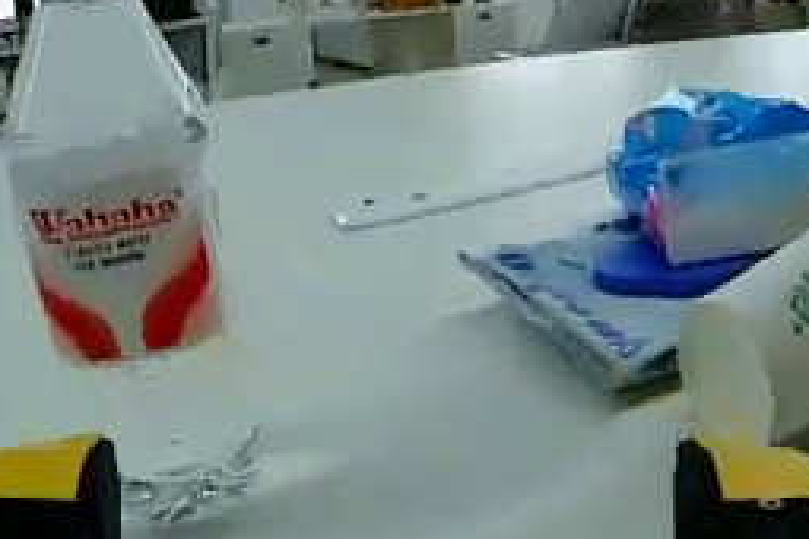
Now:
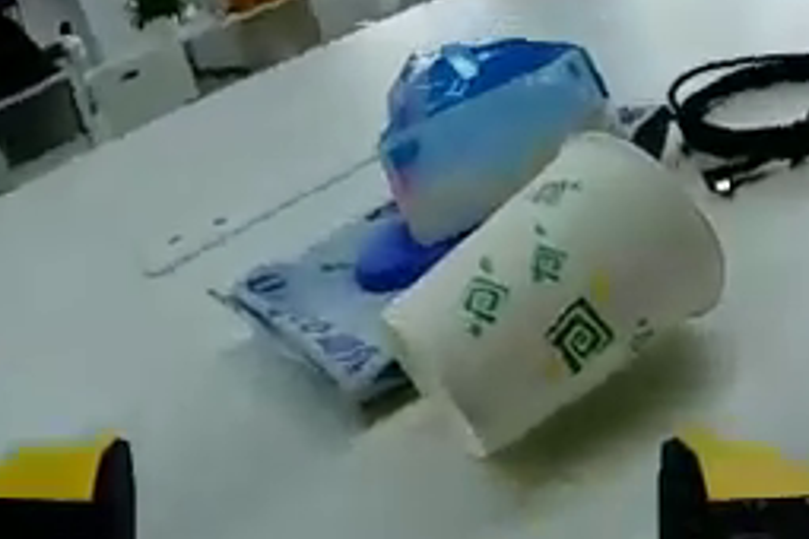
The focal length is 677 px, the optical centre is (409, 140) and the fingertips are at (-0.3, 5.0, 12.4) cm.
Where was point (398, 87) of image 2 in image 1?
[650, 116]
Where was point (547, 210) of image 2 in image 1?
out of view
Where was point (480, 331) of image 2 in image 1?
[801, 330]
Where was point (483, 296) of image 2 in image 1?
[804, 302]
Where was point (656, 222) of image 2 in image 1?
out of view
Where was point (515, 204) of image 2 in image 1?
out of view
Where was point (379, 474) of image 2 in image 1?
[638, 454]
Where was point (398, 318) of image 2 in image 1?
[730, 304]
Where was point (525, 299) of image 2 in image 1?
out of view
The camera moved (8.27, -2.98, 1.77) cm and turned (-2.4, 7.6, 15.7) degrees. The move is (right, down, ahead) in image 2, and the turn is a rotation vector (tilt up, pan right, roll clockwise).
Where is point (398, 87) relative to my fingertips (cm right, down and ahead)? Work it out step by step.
Same point in image 1: (650, 116)
Lens distortion: too large to triangulate
Depth ≈ 34.0 cm
Right of the camera = (x - centre x) · depth / focal length = (398 - 409) · 34.0 / 677 = -0.6 cm
Down from the camera = (y - centre y) · depth / focal length = (87 - 140) · 34.0 / 677 = -2.7 cm
From the fingertips = (right, down, depth) - fingertips = (-0.6, -2.7, 34.0) - (-0.3, 5.0, 12.4) = (-0.3, -7.7, 21.6) cm
Is that point where the fingertips would close? no
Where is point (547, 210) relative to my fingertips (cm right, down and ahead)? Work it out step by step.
Same point in image 1: out of view, so can't triangulate
Depth ≈ 18.4 cm
Right of the camera = (x - centre x) · depth / focal length = (547 - 409) · 18.4 / 677 = 3.8 cm
Down from the camera = (y - centre y) · depth / focal length = (210 - 140) · 18.4 / 677 = 1.9 cm
From the fingertips = (right, down, depth) - fingertips = (3.8, 1.9, 18.4) - (-0.3, 5.0, 12.4) = (4.1, -3.1, 6.0) cm
Is that point where the fingertips would close? no
